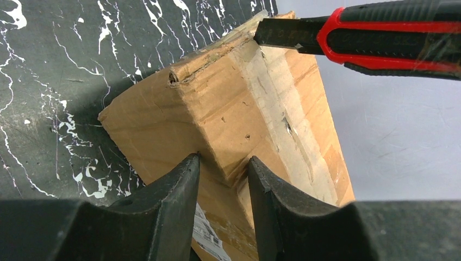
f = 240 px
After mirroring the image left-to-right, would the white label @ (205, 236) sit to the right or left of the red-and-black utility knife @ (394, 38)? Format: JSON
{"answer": "right"}
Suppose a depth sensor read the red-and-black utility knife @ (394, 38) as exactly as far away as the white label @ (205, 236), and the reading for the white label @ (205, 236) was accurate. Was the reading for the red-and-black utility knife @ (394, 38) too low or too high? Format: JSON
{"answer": "too high"}
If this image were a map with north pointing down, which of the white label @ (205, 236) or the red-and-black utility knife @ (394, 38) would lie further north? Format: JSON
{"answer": "the white label"}
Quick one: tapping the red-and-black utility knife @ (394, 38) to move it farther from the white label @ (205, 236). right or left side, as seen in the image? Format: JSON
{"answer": "left"}
